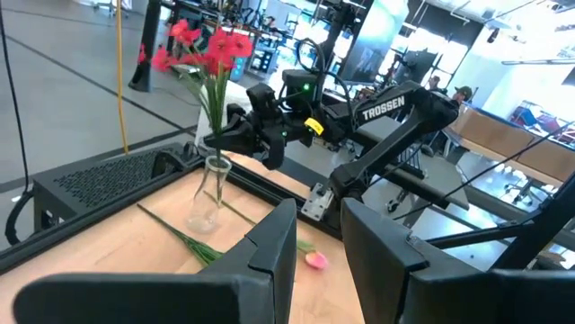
### How far is the spot at pixel (65, 117) from me, looking through this camera in cm? Roughly is fine.
I'd estimate 241cm.

### How far is the spot at pixel (245, 139) from me, looking through this camera in cm? Roughly is fine.
I'd estimate 50cm.

### How far is the spot at pixel (477, 41) from me, looking through this camera in cm? Roughly is fine.
I'd estimate 457cm.

### How far is the spot at pixel (528, 14) from me, looking through this camera in cm? Roughly is fine.
I'd estimate 424cm.

